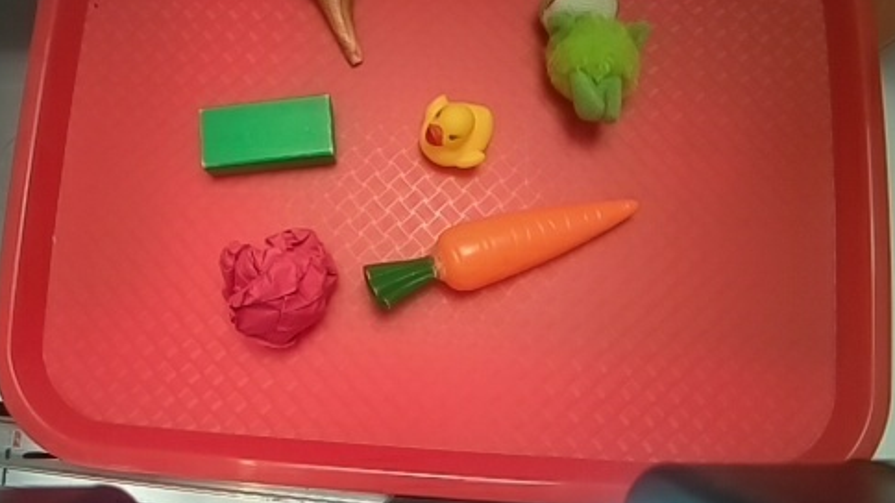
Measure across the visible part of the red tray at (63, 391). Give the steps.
Physical size ≈ 40.9 cm
Opposite edges: (18, 152), (881, 209)
Size in pixels = √((881 − 18)² + (209 − 152)²) = 865 px
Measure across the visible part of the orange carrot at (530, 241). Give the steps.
Physical size ≈ 12.4 cm
Opposite edges: (366, 283), (630, 217)
Size in pixels = √((630 − 366)² + (283 − 217)²) = 272 px
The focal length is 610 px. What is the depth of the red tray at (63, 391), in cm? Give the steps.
Depth = focal length × physical size / size in pixels = 610 × 40.9 / 865 = 28.8 cm
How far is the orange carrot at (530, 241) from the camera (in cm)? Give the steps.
Depth = focal length × physical size / size in pixels = 610 × 12.4 / 272 = 27.8 cm
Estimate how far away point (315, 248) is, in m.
0.27
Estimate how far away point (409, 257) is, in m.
0.28
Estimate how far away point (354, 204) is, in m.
0.29
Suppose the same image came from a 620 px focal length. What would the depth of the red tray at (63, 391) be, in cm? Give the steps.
Depth = focal length × physical size / size in pixels = 620 × 40.9 / 865 = 29.3 cm
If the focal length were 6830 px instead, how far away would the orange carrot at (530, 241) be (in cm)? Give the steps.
Depth = focal length × physical size / size in pixels = 6830 × 12.4 / 272 = 311.4 cm
